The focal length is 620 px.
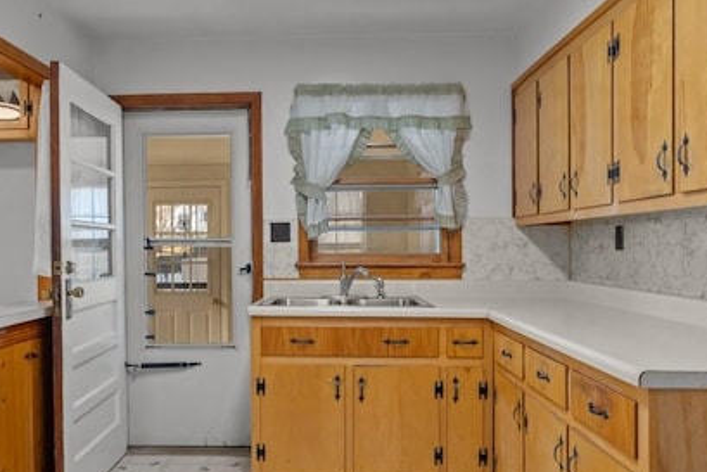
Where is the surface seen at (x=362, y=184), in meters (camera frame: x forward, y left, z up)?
(3.51, -0.04, 0.29)

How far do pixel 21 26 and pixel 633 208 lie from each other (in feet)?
8.35

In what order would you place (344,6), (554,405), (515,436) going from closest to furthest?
1. (554,405)
2. (515,436)
3. (344,6)

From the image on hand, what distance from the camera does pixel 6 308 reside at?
8.51ft

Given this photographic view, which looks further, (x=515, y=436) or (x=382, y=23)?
(x=382, y=23)

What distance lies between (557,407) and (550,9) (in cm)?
188

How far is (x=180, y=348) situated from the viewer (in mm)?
3562

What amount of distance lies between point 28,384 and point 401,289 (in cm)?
193

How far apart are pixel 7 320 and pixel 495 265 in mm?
2448

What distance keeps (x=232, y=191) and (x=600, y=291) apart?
201 cm

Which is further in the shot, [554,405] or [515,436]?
[515,436]

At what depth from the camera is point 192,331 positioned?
3.58 metres

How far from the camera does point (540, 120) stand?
3110mm

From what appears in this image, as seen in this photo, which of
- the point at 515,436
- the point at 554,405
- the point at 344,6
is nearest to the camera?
the point at 554,405

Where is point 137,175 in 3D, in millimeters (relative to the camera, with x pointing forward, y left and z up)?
(3557, 1262, 352)

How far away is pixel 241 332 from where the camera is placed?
3.58 metres

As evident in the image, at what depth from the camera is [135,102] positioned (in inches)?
137

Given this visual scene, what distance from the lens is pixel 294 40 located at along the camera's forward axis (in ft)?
11.5

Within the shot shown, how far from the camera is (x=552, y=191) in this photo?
2956mm

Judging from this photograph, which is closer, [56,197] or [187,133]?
[56,197]

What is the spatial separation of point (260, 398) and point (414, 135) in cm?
163

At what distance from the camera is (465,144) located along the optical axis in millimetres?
3547

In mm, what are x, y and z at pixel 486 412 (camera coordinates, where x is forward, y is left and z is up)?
(2890, -604, -810)
